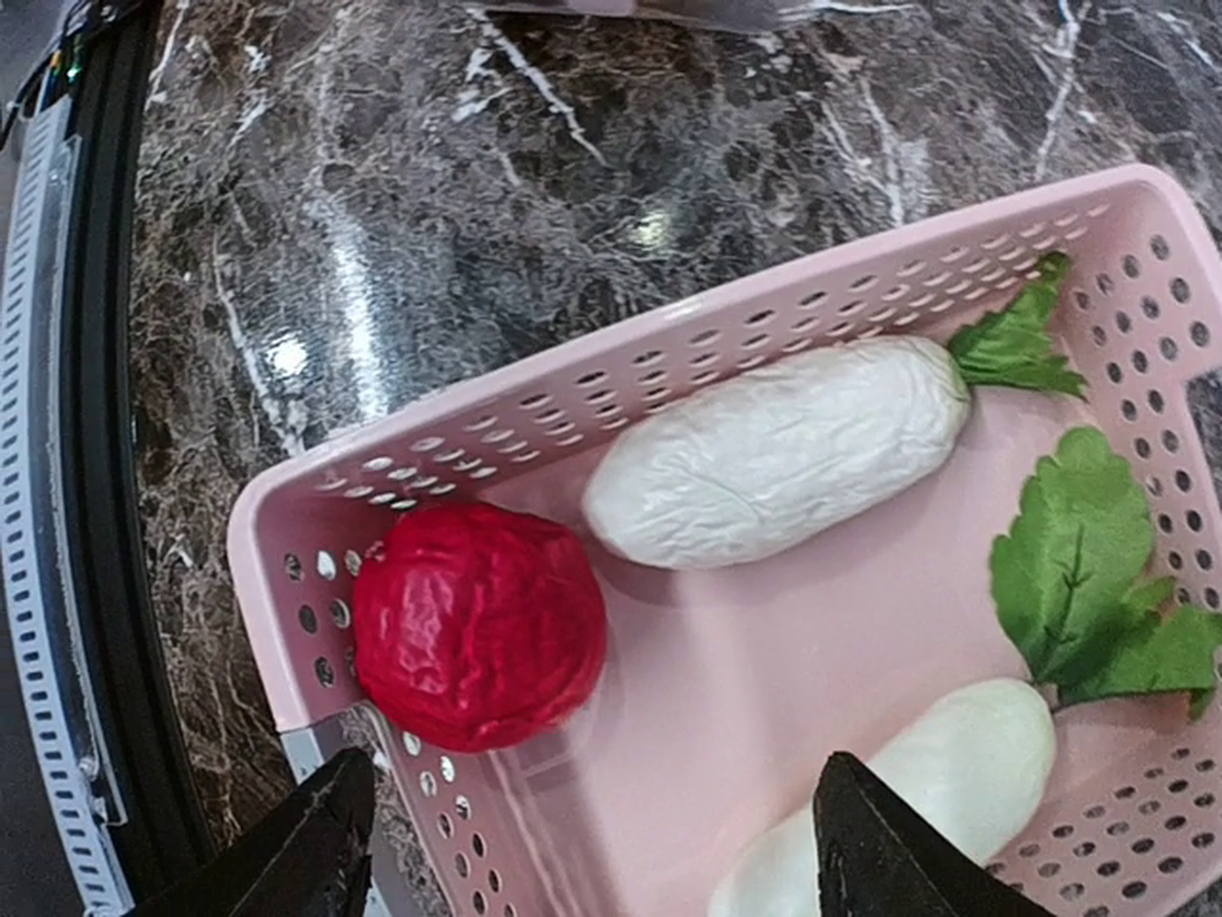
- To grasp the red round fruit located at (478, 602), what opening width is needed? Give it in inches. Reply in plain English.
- The estimated width of the red round fruit located at (478, 602) is 2.7 in.
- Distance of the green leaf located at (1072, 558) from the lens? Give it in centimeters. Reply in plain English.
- The green leaf located at (1072, 558) has a depth from the camera of 18.7 cm.
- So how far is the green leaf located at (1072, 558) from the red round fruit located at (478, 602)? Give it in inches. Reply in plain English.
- The red round fruit located at (478, 602) lies at a distance from the green leaf located at (1072, 558) of about 7.9 in.
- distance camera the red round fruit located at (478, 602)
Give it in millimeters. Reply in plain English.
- Relative to the camera, the red round fruit located at (478, 602) sits at a depth of 154 mm.
